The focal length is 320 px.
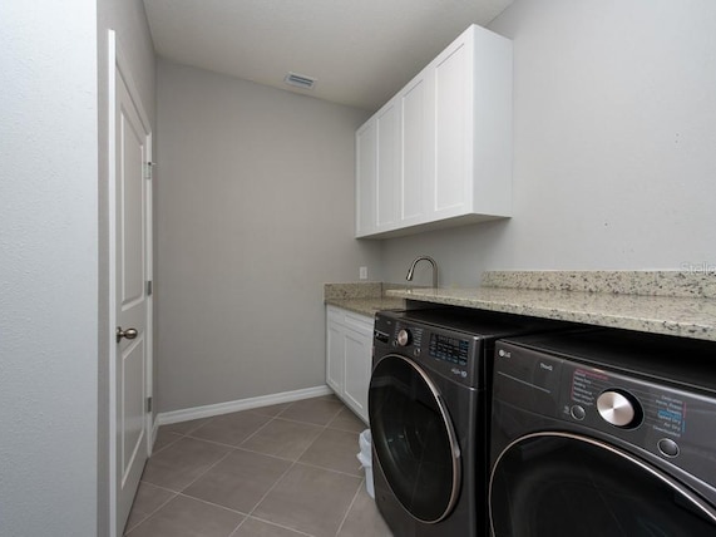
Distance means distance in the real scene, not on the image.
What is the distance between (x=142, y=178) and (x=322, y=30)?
54.4 inches

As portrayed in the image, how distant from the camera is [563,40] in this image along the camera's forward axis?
1.52 m

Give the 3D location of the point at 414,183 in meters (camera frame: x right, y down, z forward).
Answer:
(0.36, -0.55, 2.05)

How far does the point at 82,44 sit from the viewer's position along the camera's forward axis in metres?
0.92

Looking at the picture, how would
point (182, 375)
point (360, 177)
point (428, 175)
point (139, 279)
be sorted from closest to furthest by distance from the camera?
1. point (139, 279)
2. point (428, 175)
3. point (182, 375)
4. point (360, 177)

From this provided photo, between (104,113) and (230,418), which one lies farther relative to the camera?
(230,418)

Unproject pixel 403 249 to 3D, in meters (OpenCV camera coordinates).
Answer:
(0.39, -0.17, 2.74)

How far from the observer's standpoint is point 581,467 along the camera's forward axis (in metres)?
0.66

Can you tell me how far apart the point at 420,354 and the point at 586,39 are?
1585 mm

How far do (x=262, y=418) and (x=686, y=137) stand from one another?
272cm

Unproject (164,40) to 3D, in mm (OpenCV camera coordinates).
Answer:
(-1265, -1489, 2053)

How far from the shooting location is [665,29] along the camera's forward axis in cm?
118

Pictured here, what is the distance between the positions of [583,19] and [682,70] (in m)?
0.53

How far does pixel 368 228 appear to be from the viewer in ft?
8.76

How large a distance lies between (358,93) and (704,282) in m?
2.48

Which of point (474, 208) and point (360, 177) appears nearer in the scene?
point (474, 208)

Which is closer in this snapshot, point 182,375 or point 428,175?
point 428,175

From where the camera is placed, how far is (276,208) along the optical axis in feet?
8.52

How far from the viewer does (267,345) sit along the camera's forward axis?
8.47 ft

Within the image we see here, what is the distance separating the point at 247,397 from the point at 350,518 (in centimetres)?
138

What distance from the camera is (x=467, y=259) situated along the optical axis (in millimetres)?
2077

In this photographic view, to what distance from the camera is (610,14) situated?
1.35 metres

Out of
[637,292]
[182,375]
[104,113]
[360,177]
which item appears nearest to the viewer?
[104,113]
